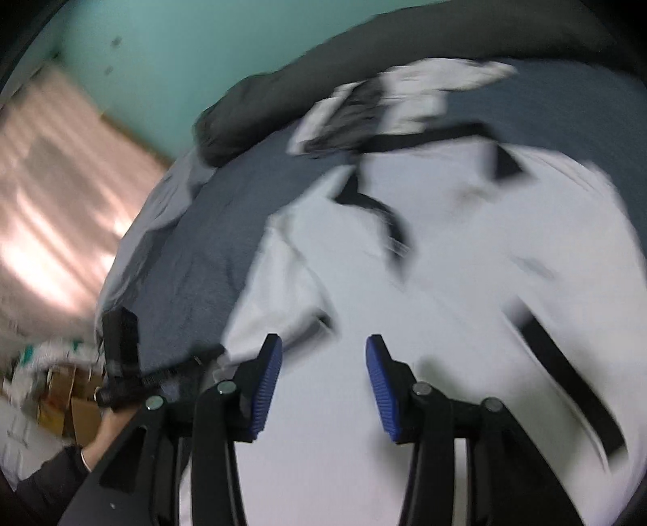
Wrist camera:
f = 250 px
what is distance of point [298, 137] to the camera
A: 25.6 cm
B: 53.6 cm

B: 53.6 cm

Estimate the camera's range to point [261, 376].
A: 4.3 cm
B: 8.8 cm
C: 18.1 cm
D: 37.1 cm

B: 8.8 cm

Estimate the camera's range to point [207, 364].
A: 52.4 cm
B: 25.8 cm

B: 25.8 cm

